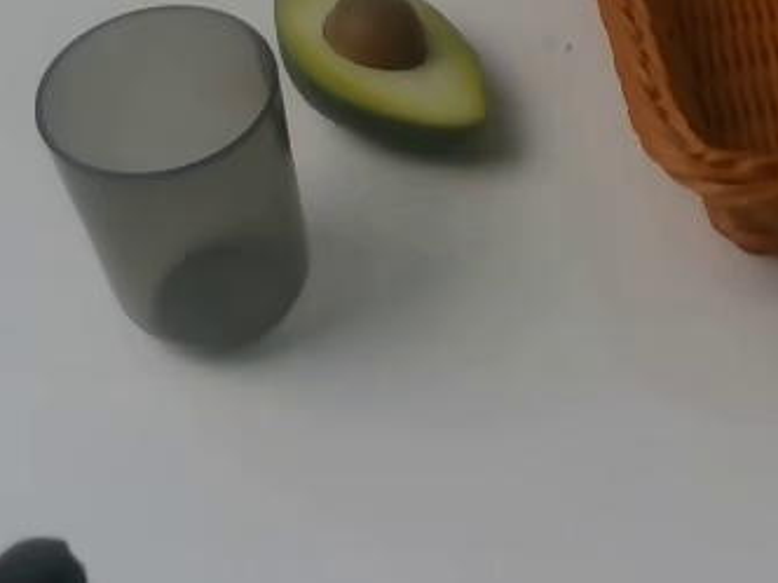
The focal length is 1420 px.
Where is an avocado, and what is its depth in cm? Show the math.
Location: (383, 59)
Endpoints: (277, 17), (489, 106)
Span in pixels = √((489 - 277)² + (106 - 17)²) = 230 px
Real span ≈ 8.4 cm
Depth = focal length × real span / span in pixels = 1420 × 8.4 / 230 = 51.9 cm
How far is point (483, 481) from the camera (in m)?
0.438
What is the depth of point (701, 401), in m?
0.454
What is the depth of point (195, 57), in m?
0.439
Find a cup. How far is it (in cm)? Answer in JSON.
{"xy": [181, 176], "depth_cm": 39.5}
